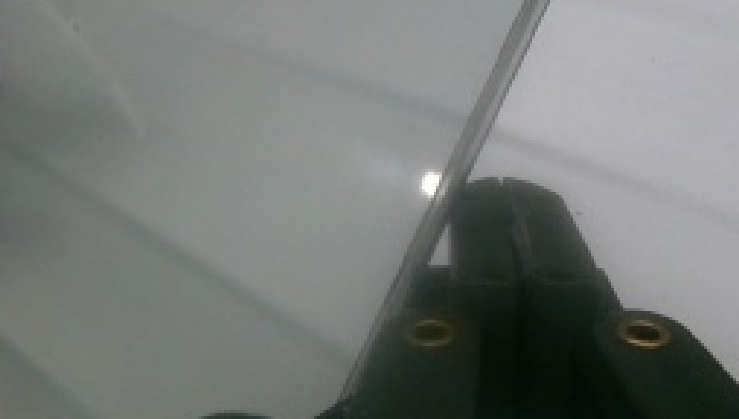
Comparing how far pixel x=94, y=36 and the lid at pixel x=196, y=85 are from the camera, the nearer is the lid at pixel x=196, y=85.
The depth of pixel x=562, y=248 is 86 mm.
Measured from the camera, pixel x=1, y=146 is 252 mm away.
Pixel x=638, y=106 sits 191 mm from the camera.
The camera sees pixel x=324, y=234 at a depth of 186 mm.
Between pixel x=667, y=114 and pixel x=664, y=301, the one closer to the camera is pixel x=664, y=301.
